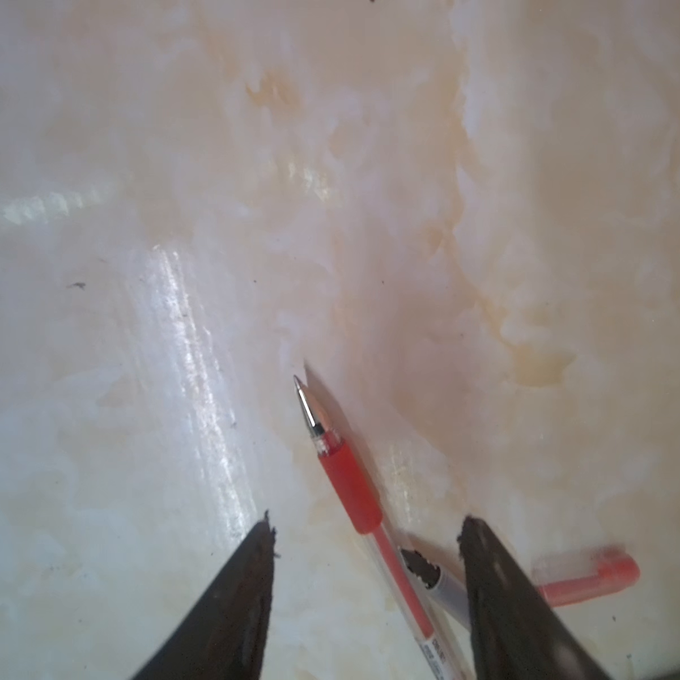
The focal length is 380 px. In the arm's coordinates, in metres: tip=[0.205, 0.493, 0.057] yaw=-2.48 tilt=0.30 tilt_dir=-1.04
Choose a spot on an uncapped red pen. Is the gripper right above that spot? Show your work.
Uncapped red pen: at (351, 482)
Where the gripper would land: (359, 466)
Gap right in the image ~ -0.003 m
Gap up in the image ~ -0.005 m
Image right, in the arm's axes = (cos(yaw), sin(yaw)) = (cos(-2.48), sin(-2.48)) = (-0.789, -0.614)
Image up, in the arm's axes = (-sin(yaw), cos(yaw)) = (0.614, -0.789)
Move = gap right * image right + gap up * image up = -0.003 * (-0.789, -0.614) + (-0.005) * (0.614, -0.789) = (-0.001, 0.006) m
Goal = tip + move = (0.205, 0.493) + (-0.001, 0.006) = (0.204, 0.499) m
Length of the move = sqrt((-0.001)**2 + 0.006**2) = 0.006 m
Lined up (within 0.02 m)? 0.006 < 0.02, so yes
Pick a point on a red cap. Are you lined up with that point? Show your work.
Red cap: at (595, 573)
Where the gripper would land: (359, 466)
Gap right in the image ~ 0.088 m
Gap up in the image ~ -0.046 m
Image right, in the arm's axes = (cos(yaw), sin(yaw)) = (cos(-2.48), sin(-2.48)) = (-0.789, -0.614)
Image up, in the arm's axes = (-sin(yaw), cos(yaw)) = (0.614, -0.789)
Move = gap right * image right + gap up * image up = 0.088 * (-0.789, -0.614) + (-0.046) * (0.614, -0.789) = (-0.098, -0.018) m
Goal = tip + move = (0.205, 0.493) + (-0.098, -0.018) = (0.107, 0.475) m
Length of the move = sqrt((-0.098)**2 + (-0.018)**2) = 0.100 m
Lined up (within 0.02 m)? 0.100 >= 0.02, so no
